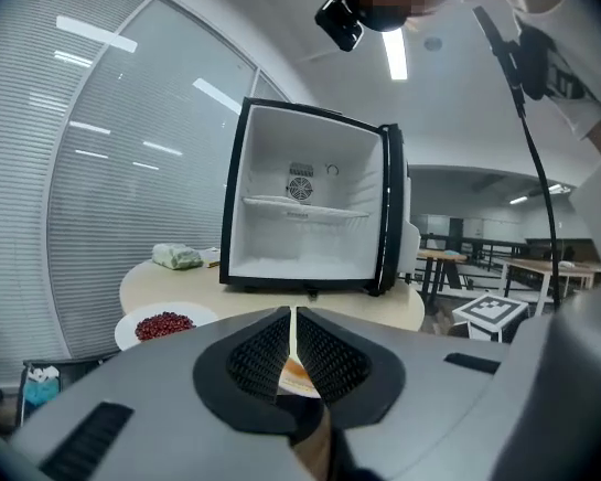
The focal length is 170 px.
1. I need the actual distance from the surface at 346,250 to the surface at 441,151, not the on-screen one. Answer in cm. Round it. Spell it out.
Three hundred three centimetres
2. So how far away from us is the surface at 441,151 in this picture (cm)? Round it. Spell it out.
Two hundred eight centimetres
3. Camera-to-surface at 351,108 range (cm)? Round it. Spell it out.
Two hundred forty-eight centimetres
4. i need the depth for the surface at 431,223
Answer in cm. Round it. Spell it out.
Three hundred twenty-five centimetres
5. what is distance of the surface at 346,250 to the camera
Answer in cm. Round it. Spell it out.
Fifty-nine centimetres
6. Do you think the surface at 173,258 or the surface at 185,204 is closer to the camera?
The surface at 173,258
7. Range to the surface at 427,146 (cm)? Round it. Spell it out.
Two hundred eighteen centimetres
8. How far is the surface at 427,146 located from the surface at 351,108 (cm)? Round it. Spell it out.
One hundred fifty-one centimetres
